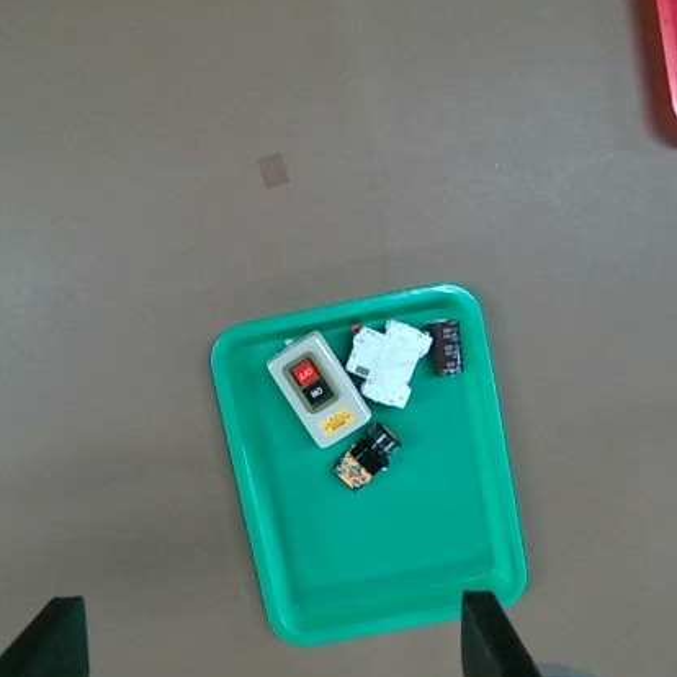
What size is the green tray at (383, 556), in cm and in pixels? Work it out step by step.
Physical span: about 33.1 cm
Edges: (339, 305), (404, 627)
Span in pixels = sqrt((404 - 339)^2 + (627 - 305)^2) = 328 px
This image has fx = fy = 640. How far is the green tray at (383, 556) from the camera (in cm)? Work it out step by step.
Distance = focal length * physical span / span in pixels = 640 * 33.1 / 328 = 64.6 cm
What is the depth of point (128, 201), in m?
0.613
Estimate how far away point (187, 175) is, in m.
0.610
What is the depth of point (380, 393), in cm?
59.8
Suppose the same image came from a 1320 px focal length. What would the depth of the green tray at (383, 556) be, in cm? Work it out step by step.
Distance = focal length * physical span / span in pixels = 1320 * 33.1 / 328 = 133.2 cm
